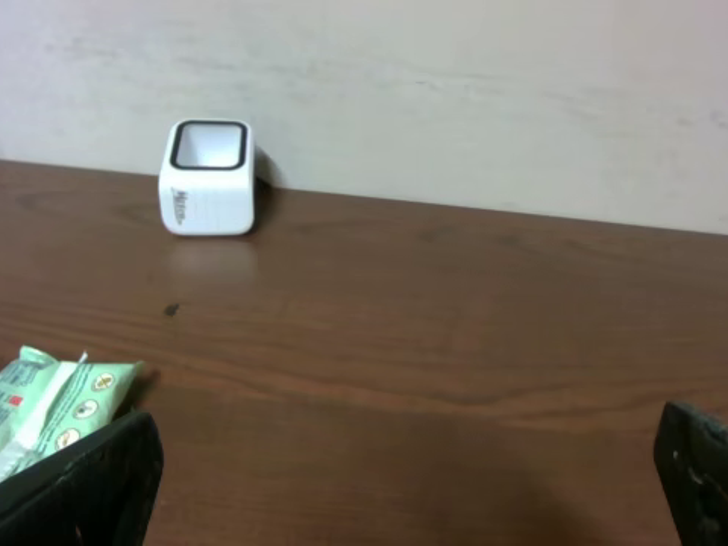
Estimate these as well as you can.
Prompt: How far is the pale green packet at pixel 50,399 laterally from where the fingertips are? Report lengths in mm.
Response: Looks like 192mm left.

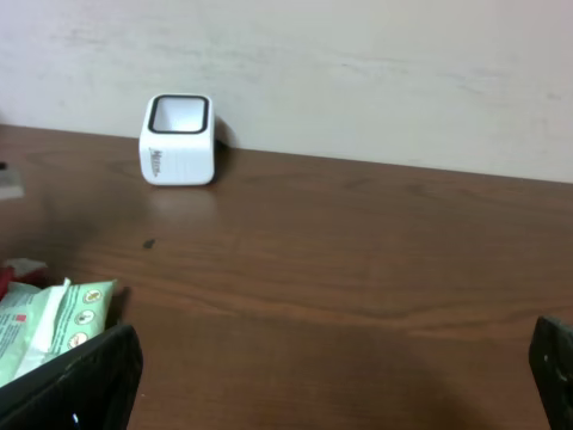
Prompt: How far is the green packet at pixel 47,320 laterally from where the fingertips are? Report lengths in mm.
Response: Looks like 195mm left.

